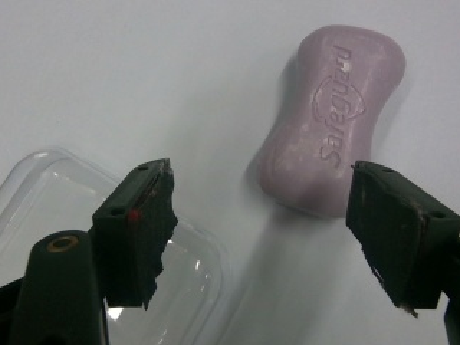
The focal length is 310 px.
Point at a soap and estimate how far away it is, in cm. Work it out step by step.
Position in the image: (331, 121)
Edges: (291, 208), (363, 29)
Size in the image = sqrt((363 - 291)**2 + (208 - 29)**2) = 193 px
True size ~ 8.8 cm
Depth = focal length * true size / size in the image = 310 * 8.8 / 193 = 14.1 cm
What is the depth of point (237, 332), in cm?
14.8
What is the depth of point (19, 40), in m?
0.22
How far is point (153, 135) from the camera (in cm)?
18.2
